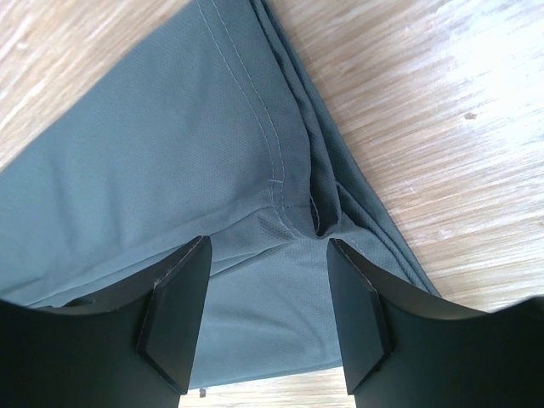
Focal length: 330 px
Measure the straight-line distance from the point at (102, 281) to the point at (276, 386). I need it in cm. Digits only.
16

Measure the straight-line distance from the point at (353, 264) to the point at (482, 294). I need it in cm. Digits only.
11

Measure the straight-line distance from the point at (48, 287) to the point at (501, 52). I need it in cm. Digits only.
35

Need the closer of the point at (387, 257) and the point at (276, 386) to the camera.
point at (387, 257)

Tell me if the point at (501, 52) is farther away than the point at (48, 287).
No

